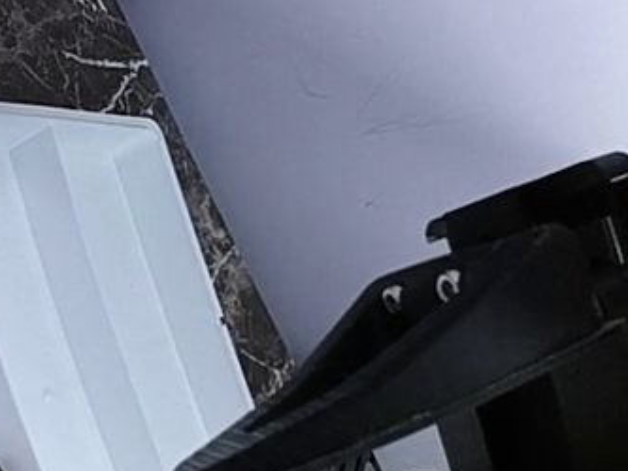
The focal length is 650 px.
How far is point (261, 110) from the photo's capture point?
0.59 meters

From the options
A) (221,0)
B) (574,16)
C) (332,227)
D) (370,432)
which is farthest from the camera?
(332,227)

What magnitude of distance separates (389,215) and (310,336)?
0.470 feet

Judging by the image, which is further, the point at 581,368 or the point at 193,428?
the point at 193,428

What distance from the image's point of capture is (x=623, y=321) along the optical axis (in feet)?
0.36

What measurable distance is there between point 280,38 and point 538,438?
486mm

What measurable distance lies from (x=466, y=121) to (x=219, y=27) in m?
0.24

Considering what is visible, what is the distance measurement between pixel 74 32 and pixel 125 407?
267 millimetres

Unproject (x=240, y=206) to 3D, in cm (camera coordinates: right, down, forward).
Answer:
(-7.0, -2.8, 61.7)

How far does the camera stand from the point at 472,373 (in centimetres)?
10.3

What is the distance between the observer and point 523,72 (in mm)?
537

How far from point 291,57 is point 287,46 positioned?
0.43 inches

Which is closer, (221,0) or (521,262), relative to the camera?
(521,262)

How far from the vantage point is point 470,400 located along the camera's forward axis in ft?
0.34

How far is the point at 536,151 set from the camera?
55.3 cm

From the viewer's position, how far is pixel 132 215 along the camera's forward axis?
15.92 inches

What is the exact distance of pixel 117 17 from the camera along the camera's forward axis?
0.49 m

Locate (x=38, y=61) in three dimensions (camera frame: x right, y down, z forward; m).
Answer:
(-0.171, -0.112, 0.373)

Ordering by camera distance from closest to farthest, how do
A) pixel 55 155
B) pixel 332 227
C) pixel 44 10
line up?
1. pixel 55 155
2. pixel 44 10
3. pixel 332 227

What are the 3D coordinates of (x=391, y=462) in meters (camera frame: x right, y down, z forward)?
(0.089, 0.254, 0.695)

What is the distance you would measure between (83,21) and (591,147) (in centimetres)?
43.5

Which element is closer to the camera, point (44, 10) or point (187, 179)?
point (44, 10)

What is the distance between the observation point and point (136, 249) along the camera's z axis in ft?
1.31
